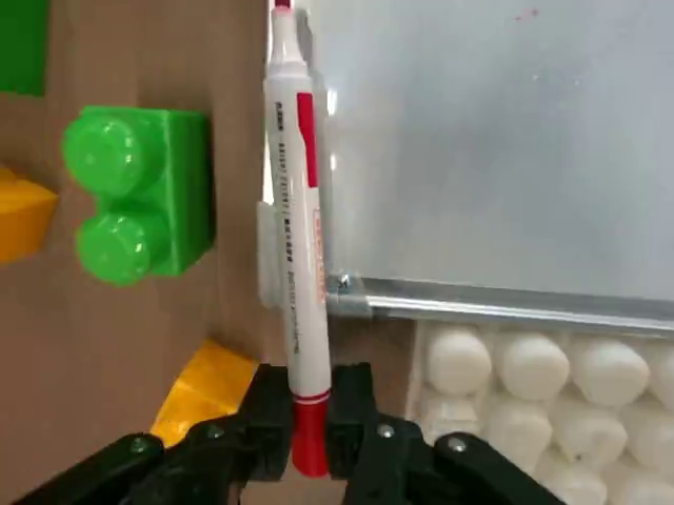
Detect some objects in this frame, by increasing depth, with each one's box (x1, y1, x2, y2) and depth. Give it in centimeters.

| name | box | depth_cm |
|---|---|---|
| green toy block | [62, 106, 215, 286] | 13.7 |
| white egg tray | [407, 322, 674, 505] | 17.0 |
| orange toy block | [0, 167, 58, 263] | 17.3 |
| orange toy block | [151, 340, 258, 446] | 18.7 |

